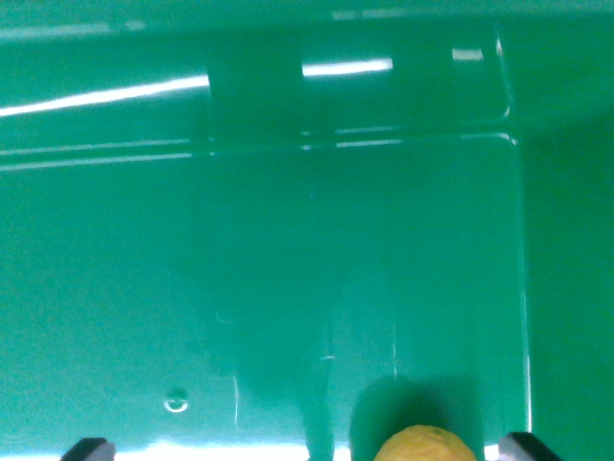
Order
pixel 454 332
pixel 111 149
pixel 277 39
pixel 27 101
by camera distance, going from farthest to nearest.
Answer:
pixel 454 332 → pixel 111 149 → pixel 27 101 → pixel 277 39

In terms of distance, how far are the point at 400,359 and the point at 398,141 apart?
105 mm

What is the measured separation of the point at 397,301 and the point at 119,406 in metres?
0.140

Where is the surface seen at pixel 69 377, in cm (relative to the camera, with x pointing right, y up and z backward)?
(-11.1, -6.5, -27.2)

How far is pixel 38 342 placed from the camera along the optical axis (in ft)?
0.883

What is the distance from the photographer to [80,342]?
0.889ft

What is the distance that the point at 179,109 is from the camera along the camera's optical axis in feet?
0.724

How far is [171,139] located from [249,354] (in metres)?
0.106

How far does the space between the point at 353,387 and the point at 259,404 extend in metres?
0.046

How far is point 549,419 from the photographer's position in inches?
11.27

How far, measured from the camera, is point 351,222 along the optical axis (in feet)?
0.911

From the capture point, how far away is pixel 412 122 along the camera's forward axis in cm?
26.3

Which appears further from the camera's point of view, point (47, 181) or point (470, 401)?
point (470, 401)

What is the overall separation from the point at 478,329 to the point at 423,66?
146mm

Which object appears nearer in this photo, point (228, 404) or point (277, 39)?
point (277, 39)

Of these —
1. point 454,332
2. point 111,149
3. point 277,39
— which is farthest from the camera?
point 454,332

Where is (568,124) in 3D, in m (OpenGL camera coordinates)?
(0.108, 0.047, -0.248)

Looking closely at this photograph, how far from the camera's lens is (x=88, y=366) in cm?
27.2

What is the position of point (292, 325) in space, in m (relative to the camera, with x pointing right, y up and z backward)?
(-0.009, -0.042, -0.280)

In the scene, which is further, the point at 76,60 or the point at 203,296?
the point at 203,296

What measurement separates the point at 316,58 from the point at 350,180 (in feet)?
0.332

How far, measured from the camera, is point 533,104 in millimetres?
245

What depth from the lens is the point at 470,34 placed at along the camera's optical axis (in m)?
0.171
